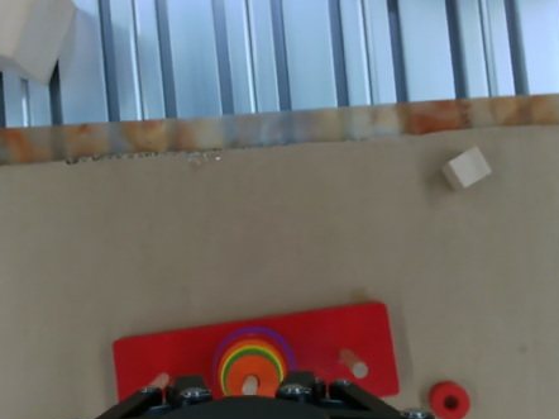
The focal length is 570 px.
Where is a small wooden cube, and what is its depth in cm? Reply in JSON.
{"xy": [466, 167], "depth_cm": 36.5}
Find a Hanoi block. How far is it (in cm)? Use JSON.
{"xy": [252, 368], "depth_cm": 32.4}
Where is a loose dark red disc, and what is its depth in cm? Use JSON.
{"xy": [449, 399], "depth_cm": 37.5}
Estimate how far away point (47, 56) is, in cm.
39.1
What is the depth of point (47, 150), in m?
0.401
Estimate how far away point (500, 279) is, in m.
0.380
